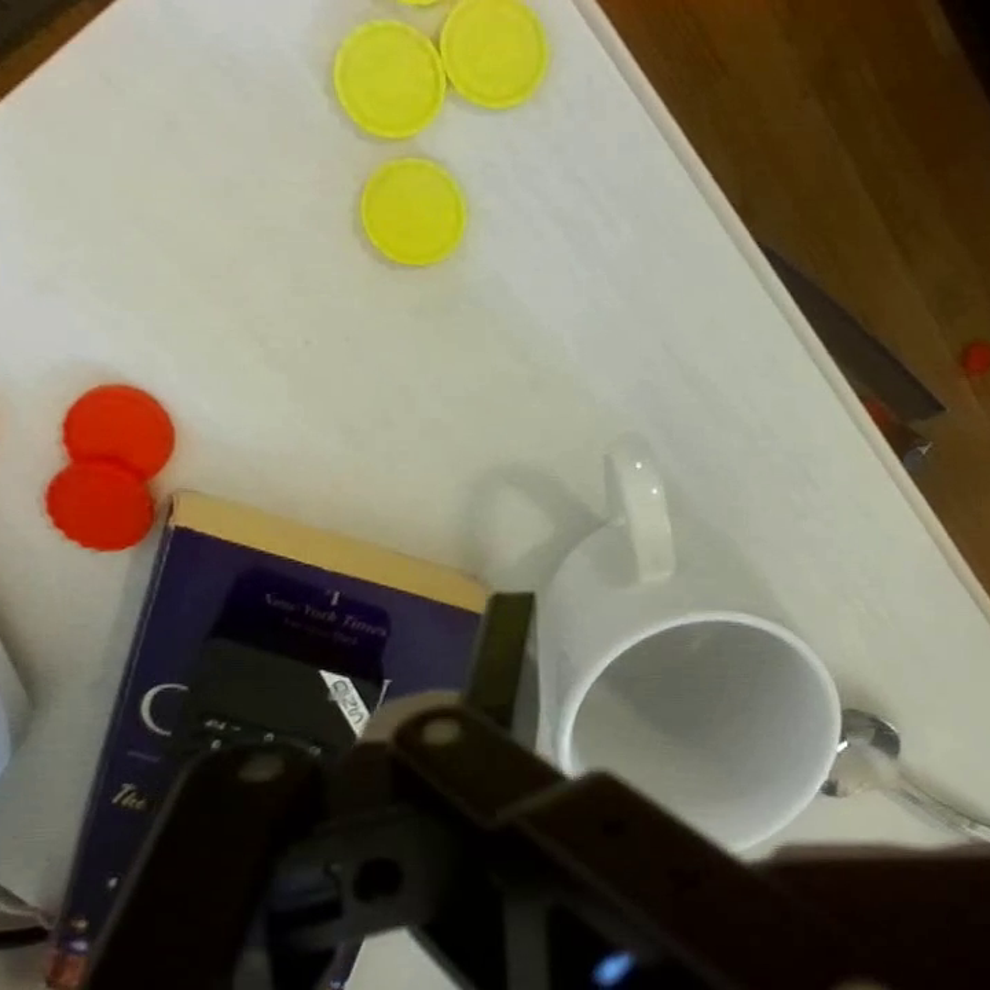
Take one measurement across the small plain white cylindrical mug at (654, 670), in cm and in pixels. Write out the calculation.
Actual size: about 10.6 cm
Endpoints: (564, 560), (781, 827)
Size in pixels = sqrt((781 - 564)^2 + (827 - 560)^2) = 344 px
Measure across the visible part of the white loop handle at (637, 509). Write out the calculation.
Actual size: about 4.1 cm
Endpoints: (624, 438), (651, 580)
Size in pixels = sqrt((651 - 624)^2 + (580 - 438)^2) = 145 px
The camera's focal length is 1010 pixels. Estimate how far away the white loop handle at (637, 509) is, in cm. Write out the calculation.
Distance from the camera = focal length * actual size / size in pixels = 1010 * 4.1 / 145 = 28.6 cm
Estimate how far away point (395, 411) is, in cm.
33.6
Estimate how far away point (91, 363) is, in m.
0.32
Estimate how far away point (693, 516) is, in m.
0.37
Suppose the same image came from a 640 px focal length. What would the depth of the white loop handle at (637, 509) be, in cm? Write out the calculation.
Distance from the camera = focal length * actual size / size in pixels = 640 * 4.1 / 145 = 18.1 cm
